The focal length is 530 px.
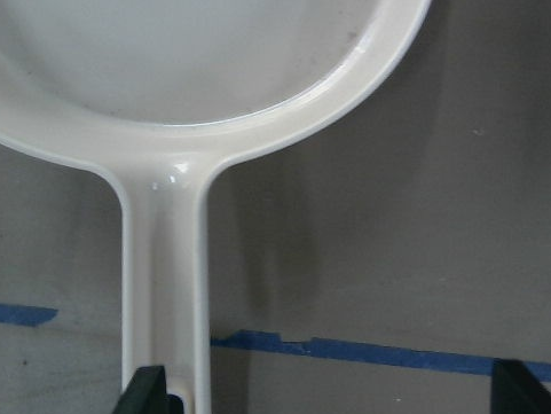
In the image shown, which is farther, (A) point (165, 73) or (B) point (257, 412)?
(B) point (257, 412)

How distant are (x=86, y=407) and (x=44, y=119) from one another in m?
0.146

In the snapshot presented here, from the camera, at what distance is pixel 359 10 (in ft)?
0.806

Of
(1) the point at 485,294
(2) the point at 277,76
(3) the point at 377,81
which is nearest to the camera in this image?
(3) the point at 377,81

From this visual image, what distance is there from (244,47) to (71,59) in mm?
81

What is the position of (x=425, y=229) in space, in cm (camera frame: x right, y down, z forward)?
(7.5, 1.1, 26.6)

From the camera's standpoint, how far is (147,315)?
202mm

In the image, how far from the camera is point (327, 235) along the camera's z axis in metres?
0.265

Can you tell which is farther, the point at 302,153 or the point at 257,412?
the point at 257,412

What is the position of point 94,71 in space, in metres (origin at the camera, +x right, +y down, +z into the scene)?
(-0.085, -0.063, 0.249)

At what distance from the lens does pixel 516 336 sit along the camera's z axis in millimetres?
276

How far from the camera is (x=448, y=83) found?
254 millimetres

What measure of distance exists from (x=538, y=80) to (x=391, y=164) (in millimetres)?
83

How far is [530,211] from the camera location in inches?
10.45

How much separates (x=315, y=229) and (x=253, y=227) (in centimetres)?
3.1

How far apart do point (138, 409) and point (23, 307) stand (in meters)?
0.171

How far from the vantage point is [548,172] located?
0.262 meters

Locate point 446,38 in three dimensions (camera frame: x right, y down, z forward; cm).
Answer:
(8.2, -8.1, 25.1)

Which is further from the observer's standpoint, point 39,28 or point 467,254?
point 467,254

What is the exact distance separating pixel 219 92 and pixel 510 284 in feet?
0.574

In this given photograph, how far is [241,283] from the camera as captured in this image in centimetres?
26.8

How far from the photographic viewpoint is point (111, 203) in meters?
0.260

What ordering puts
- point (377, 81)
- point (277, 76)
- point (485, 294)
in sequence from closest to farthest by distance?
point (377, 81), point (277, 76), point (485, 294)
